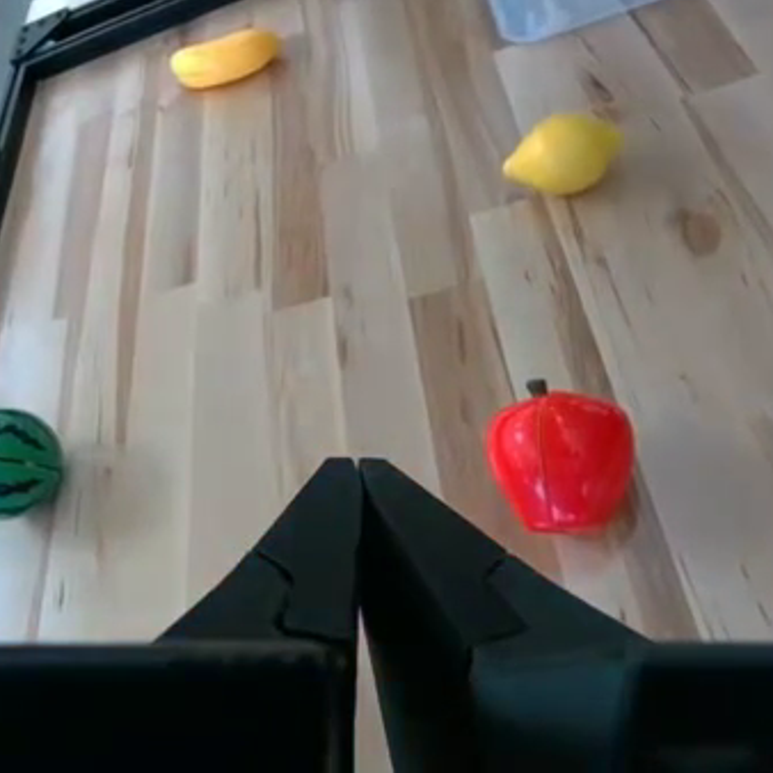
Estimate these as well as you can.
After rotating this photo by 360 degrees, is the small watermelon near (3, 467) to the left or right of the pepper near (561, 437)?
Left.

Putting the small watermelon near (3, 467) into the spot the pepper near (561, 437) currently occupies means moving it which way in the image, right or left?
Right.

